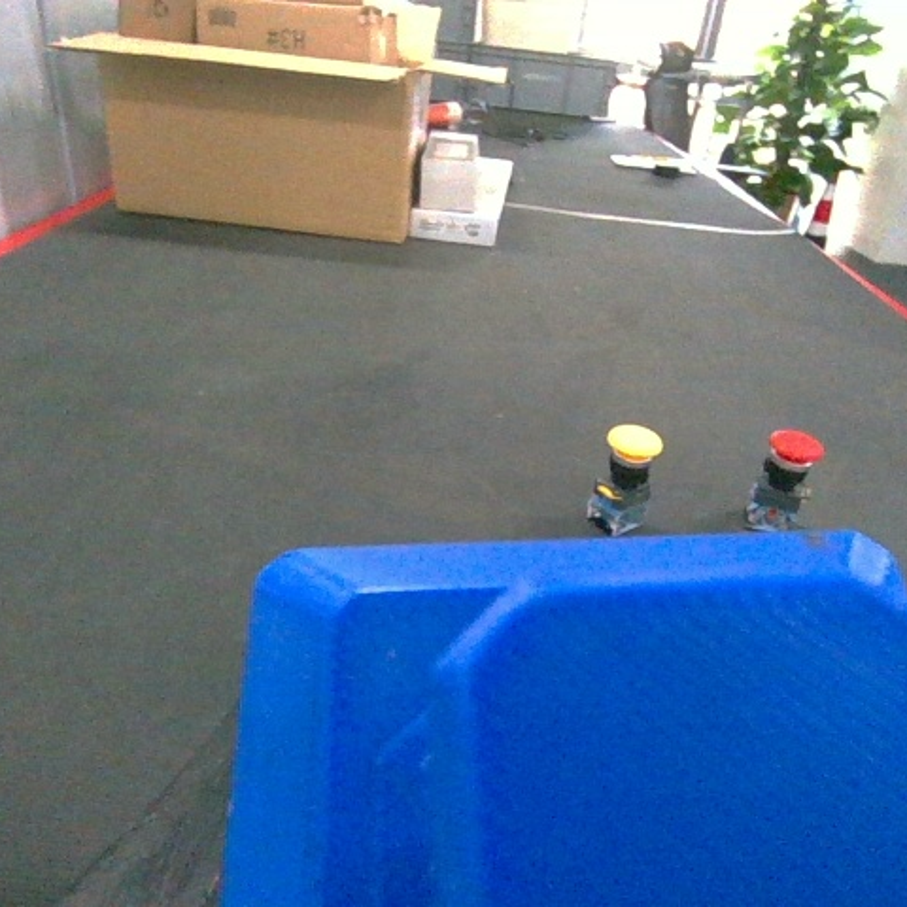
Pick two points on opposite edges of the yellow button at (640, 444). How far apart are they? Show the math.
True size ~ 4.0 cm
Opposite edges: (607, 444), (662, 444)
Size in pixels = 662 - 607 = 55 px
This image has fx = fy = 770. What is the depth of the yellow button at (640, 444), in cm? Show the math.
Distance from the camera = focal length * true size / size in pixels = 770 * 4.0 / 55 = 56.0 cm
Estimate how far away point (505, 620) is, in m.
0.060
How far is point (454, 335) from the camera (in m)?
0.911
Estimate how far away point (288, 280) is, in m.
1.013
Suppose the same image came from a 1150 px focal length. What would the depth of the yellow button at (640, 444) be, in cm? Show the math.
Distance from the camera = focal length * true size / size in pixels = 1150 * 4.0 / 55 = 83.6 cm
